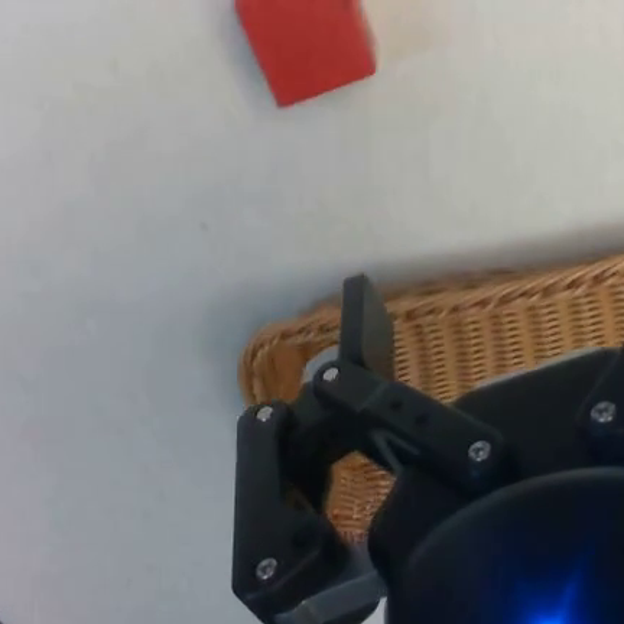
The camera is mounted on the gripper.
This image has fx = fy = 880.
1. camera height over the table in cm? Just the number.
44.6
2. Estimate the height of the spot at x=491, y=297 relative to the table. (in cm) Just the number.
5.7
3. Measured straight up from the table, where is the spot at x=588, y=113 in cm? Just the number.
0.0
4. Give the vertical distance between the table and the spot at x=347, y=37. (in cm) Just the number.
5.1
